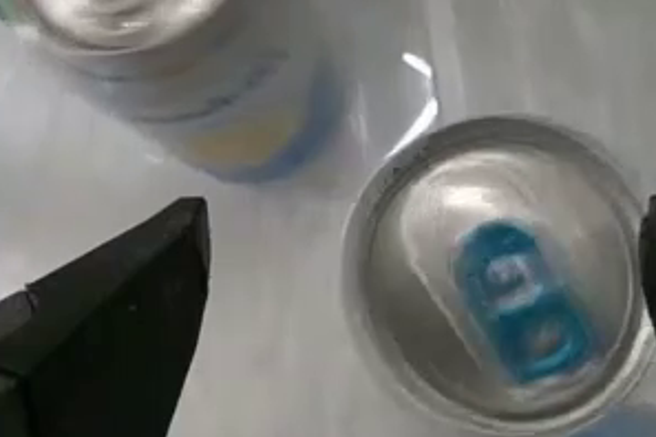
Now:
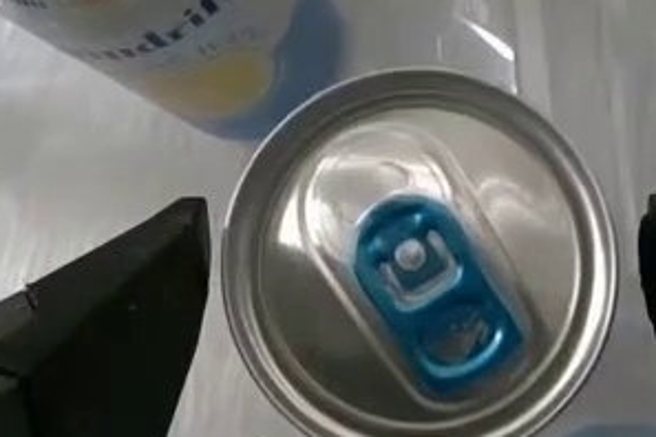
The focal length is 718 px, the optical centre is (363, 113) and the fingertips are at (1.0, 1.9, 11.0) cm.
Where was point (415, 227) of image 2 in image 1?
[503, 248]
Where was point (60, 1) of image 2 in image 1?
[143, 75]
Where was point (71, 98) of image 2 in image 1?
[75, 158]
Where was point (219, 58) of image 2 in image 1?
[262, 114]
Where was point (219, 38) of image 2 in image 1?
[261, 97]
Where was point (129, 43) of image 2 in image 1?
[194, 108]
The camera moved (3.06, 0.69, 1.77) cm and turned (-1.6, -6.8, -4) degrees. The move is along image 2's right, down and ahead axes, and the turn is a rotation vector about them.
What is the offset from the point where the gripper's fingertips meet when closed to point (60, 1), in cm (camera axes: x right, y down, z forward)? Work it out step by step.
In image 1: (143, 75)
Lens distortion: small
Without the rotation = (143, 75) rotated by (1.6, 6.8, 4) degrees = (237, 44)
Parallax in x = 237 - 60 = 177 px
Pixels from centre = 237 - 363 = -126 px
Depth = (focal length · move right - pixels from centre · move ahead) / parallax = (718 · 3.06 - (-126) · 1.77) / 177 = (2197.08 - (-223.02)) / 177 = 2420.1 / 177 = 13.7 cm
Right of the camera = (x - centre x) · depth / focal length = (60 - 363) · 13.7 / 718 = -5.8 cm
Down from the camera = (y - centre y) · depth / focal length = (1 - 113) · 13.7 / 718 = -2.1 cm
Offset = (right, down, depth) - fingertips = (-5.8, -2.1, 13.7) - (1.0, 1.9, 11.0) = (-6.8, -4.0, 2.7) cm
If I closed now, would that point be between the fingertips? no
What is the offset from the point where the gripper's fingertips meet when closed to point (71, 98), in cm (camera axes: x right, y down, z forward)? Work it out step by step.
In image 1: (75, 158)
Lens distortion: small
Without the rotation = (75, 158) rotated by (1.6, 6.8, 4) degrees = (168, 120)
Parallax in x = 168 - 71 = 97 px
Pixels from centre = 168 - 363 = -195 px
Depth = (focal length · move right - pixels from centre · move ahead) / parallax = (718 · 3.06 - (-195) · 1.77) / 97 = (2197.08 - (-345.15)) / 97 = 2542.23 / 97 = 26.2 cm
Right of the camera = (x - centre x) · depth / focal length = (71 - 363) · 26.2 / 718 = -10.7 cm
Down from the camera = (y - centre y) · depth / focal length = (98 - 113) · 26.2 / 718 = -0.5 cm
Offset = (right, down, depth) - fingertips = (-10.7, -0.5, 26.2) - (1.0, 1.9, 11.0) = (-11.7, -2.4, 15.2) cm
If I closed now, would that point be between the fingertips? no
